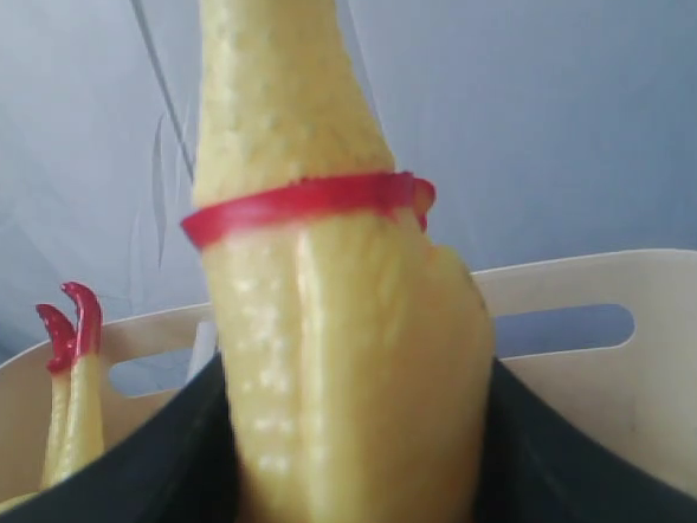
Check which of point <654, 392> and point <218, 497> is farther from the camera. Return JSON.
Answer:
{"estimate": "point <654, 392>"}
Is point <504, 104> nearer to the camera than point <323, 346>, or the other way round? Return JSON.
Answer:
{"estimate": "point <323, 346>"}
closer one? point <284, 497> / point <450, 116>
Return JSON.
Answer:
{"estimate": "point <284, 497>"}
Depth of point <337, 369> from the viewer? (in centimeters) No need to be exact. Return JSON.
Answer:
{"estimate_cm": 8}
